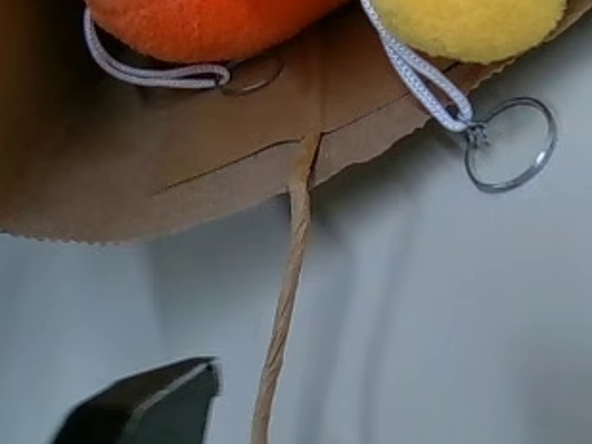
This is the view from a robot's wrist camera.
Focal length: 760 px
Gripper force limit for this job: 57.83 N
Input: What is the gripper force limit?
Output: 57.83 N
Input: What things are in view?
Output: Paper bag, orange and yellow fuzzy items, cords, metal rings, dark gripper part
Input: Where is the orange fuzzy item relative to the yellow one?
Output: The orange fuzzy item is to the left of the yellow one, in the paper bag.
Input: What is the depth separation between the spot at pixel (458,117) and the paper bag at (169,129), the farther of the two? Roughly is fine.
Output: 0.05 metres
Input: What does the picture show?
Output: Orange and yellow fuzzy items with cords and metal rings sit in a brown paper bag with a twisted paper handle, above a pale surface, with a dark gripper part at the lower left.
